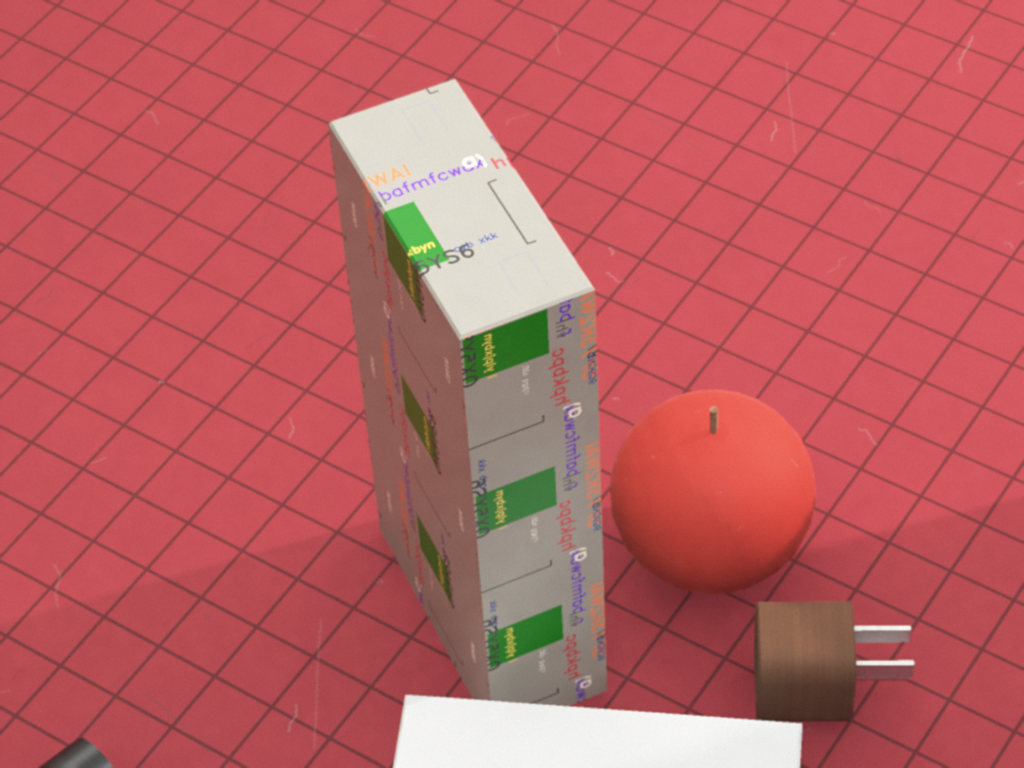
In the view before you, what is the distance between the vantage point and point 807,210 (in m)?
0.984

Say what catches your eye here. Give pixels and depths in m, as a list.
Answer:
- charger (816, 660): 0.820 m

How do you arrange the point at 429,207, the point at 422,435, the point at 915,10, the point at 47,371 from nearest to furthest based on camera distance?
the point at 429,207
the point at 422,435
the point at 47,371
the point at 915,10

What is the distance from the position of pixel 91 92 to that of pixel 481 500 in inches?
13.73

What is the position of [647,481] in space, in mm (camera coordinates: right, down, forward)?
(41, 30, 843)

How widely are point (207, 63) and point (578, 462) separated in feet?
1.127

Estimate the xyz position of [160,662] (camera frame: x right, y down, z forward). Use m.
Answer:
(-0.110, 0.087, 0.868)

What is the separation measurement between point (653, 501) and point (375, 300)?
0.116m

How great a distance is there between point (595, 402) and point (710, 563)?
0.365 feet

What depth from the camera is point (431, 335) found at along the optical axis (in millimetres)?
734

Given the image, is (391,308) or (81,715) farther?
(81,715)

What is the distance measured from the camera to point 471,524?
0.769 metres

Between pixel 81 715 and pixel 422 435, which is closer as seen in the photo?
pixel 422 435

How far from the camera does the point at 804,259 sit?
968 mm

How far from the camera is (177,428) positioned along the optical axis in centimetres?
93.0

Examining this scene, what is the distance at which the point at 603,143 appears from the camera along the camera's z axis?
1010 millimetres

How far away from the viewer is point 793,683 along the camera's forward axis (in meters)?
0.822

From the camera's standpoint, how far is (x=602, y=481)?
0.908 meters
